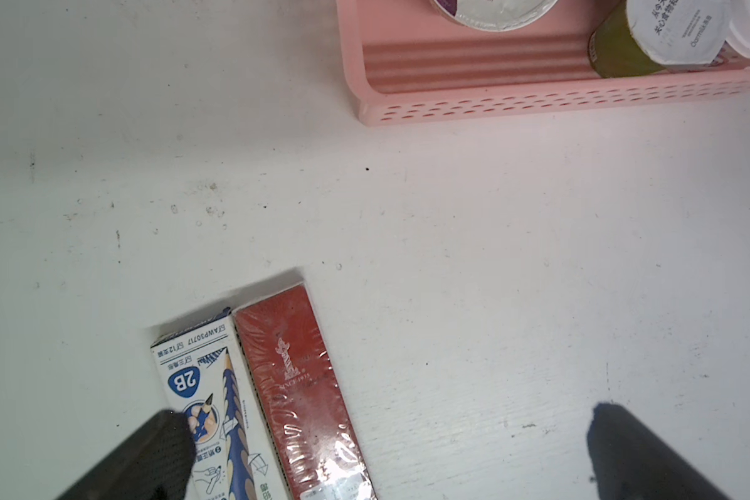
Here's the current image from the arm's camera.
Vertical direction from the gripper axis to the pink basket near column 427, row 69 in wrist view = Up.
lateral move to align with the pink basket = Right: 2.6 cm.
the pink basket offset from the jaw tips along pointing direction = 25.4 cm.
